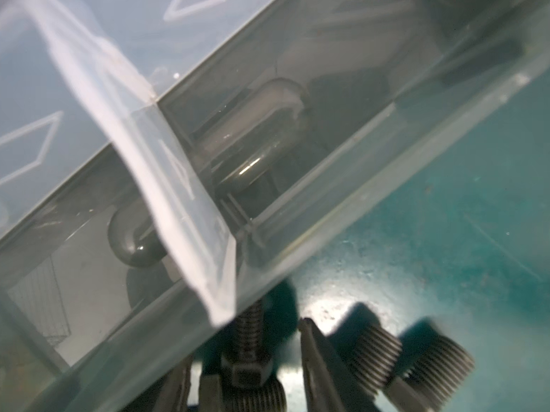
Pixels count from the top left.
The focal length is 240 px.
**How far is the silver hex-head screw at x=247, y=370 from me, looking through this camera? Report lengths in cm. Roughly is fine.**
9 centimeters

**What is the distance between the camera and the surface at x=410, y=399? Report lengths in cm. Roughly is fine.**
10 centimeters

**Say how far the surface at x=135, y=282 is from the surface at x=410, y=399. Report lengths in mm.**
113 millimeters

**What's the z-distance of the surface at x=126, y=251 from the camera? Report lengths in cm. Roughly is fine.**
9 centimeters

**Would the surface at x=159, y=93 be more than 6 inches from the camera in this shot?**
no

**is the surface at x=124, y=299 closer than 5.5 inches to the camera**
yes

